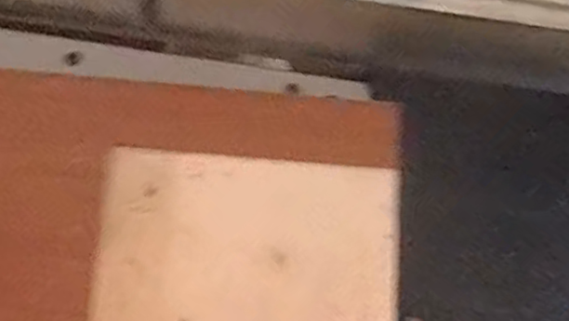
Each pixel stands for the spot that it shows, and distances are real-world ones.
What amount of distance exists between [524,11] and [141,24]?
29.4 cm

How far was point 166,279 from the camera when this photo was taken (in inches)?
18.42

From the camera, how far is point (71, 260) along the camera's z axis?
0.459 m

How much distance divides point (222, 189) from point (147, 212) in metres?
0.059

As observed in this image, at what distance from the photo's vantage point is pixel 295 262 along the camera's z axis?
1.590ft

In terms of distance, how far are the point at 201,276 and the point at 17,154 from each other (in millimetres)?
165

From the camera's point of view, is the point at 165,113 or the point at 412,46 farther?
the point at 412,46

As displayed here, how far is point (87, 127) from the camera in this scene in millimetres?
472

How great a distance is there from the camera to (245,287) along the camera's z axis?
1.558 ft

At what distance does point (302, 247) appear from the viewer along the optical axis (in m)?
0.489

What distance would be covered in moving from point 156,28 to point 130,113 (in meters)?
0.112

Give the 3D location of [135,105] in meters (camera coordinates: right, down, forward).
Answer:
(-0.111, -0.041, 0.478)

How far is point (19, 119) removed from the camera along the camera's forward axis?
471 mm

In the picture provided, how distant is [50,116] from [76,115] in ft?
0.065

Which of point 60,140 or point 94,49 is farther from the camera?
point 94,49

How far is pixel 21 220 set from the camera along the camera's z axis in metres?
0.460

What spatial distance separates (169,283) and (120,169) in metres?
0.091

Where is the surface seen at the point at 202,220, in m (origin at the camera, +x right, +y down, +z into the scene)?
(-0.061, 0.044, 0.482)

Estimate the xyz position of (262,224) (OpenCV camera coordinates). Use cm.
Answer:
(-1.7, 4.8, 49.0)

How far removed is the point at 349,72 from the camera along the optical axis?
1.894 feet
